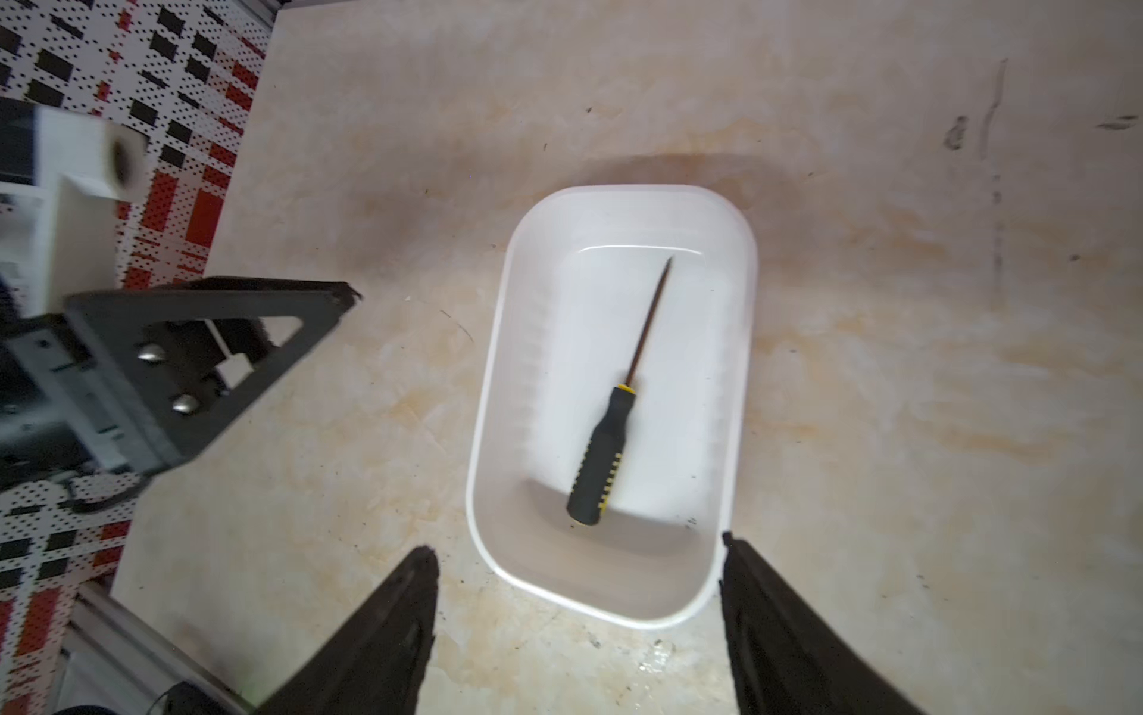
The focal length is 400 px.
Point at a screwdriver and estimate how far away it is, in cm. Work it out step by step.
Position in the image: (609, 435)
Endpoints: (580, 522), (668, 258)
Apparent span = sqrt((668 - 580)**2 + (522 - 258)**2) = 278 px
Actual span ~ 19.1 cm
Depth = focal length * actual span / apparent span = 400 * 19.1 / 278 = 27.5 cm
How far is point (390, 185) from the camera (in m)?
0.45
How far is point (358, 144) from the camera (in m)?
0.48
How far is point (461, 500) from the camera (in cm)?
34.3
